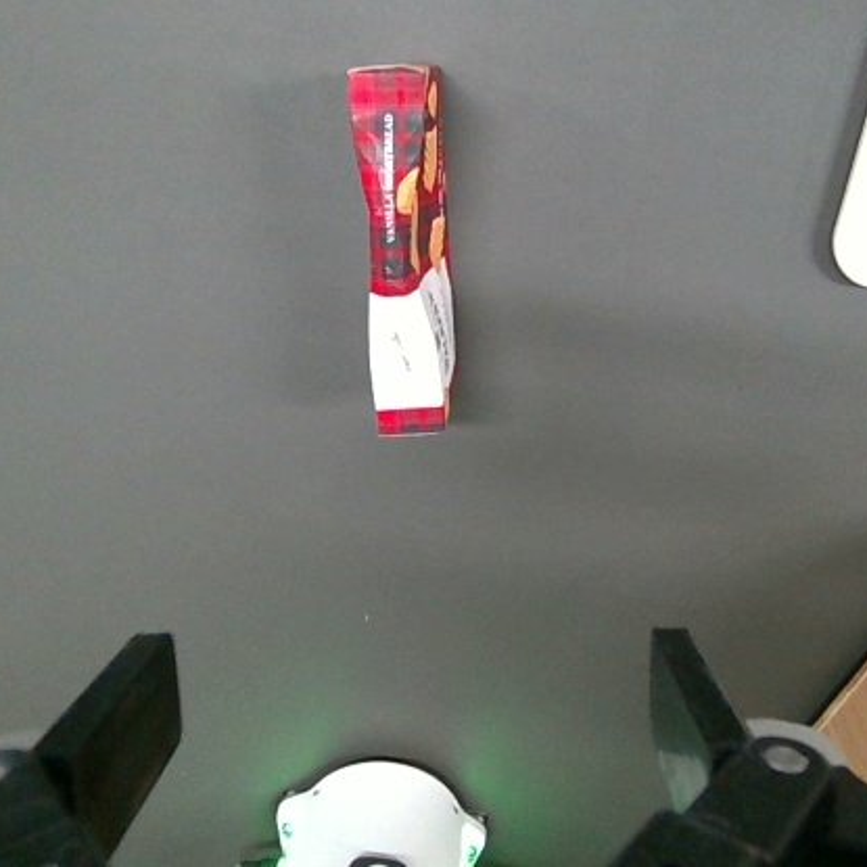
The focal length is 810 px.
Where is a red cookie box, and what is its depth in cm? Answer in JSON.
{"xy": [406, 251], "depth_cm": 47.4}
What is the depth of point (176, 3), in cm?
50.3
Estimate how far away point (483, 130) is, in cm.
52.9
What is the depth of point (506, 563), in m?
0.644
